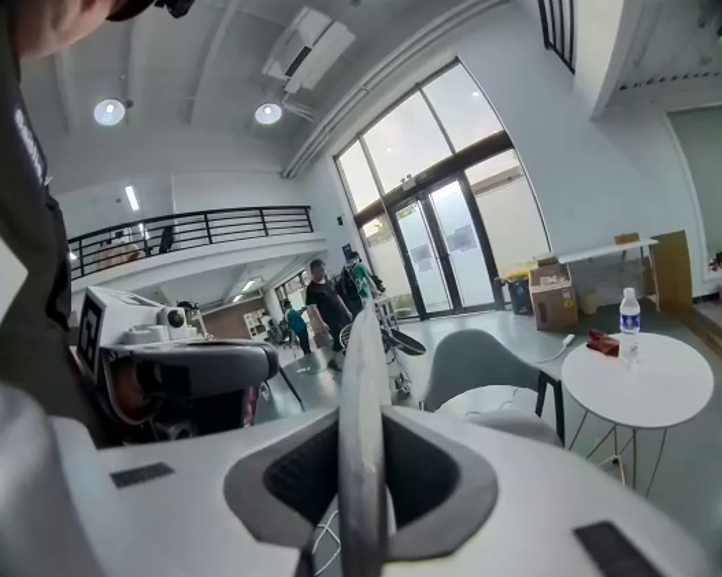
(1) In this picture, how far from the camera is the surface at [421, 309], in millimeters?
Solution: 4193 millimeters from the camera.
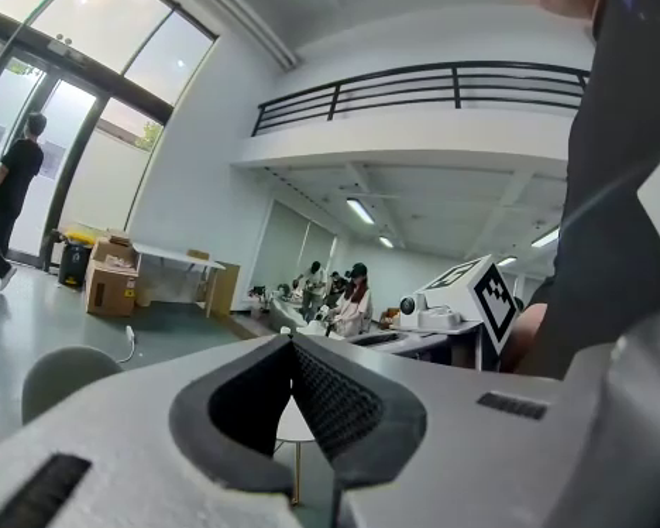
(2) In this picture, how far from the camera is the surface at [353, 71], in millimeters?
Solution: 2428 millimeters from the camera.
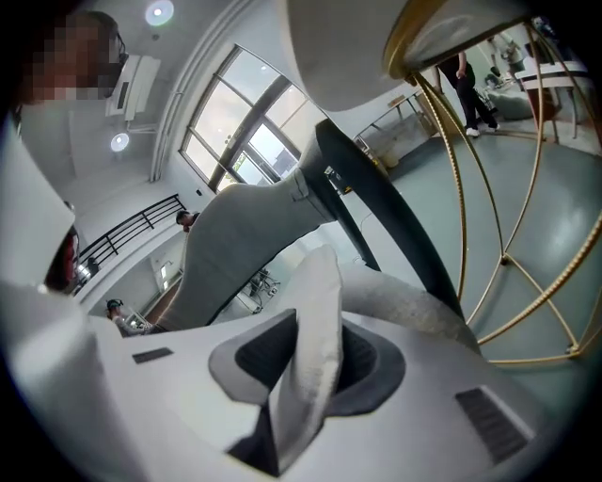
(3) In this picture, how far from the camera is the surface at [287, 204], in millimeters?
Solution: 272 millimeters from the camera.
